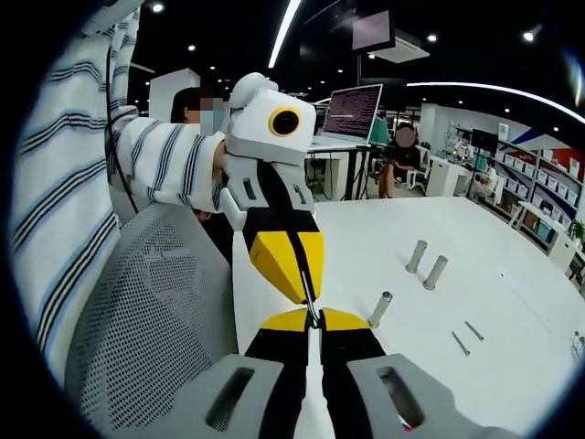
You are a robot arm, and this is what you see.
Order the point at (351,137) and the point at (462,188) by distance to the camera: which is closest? the point at (351,137)
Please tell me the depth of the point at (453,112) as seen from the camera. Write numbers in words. three hundred fifty-seven centimetres
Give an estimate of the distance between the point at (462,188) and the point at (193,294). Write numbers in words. four hundred twenty centimetres
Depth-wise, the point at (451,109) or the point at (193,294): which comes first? the point at (193,294)
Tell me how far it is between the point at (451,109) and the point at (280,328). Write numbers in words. six hundred forty-two centimetres
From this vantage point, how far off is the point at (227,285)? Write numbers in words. twenty-nine centimetres
